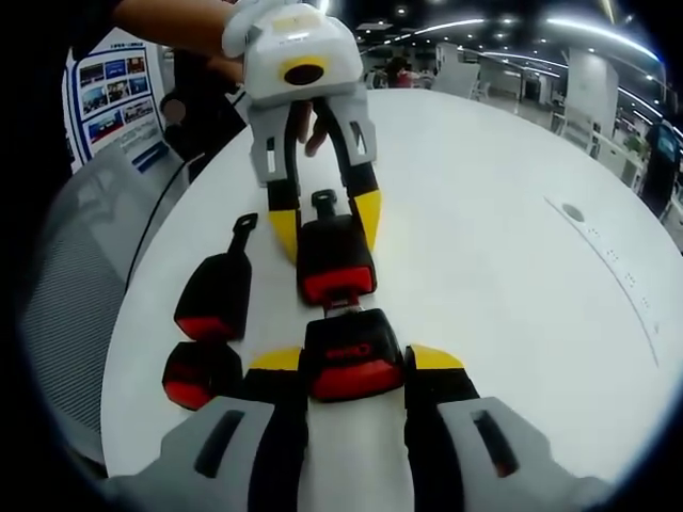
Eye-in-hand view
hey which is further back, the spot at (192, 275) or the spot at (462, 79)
the spot at (462, 79)
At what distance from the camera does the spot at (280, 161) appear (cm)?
approx. 15 cm
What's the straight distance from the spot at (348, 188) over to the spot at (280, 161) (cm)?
approx. 6 cm
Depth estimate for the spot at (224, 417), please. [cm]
approx. 5 cm
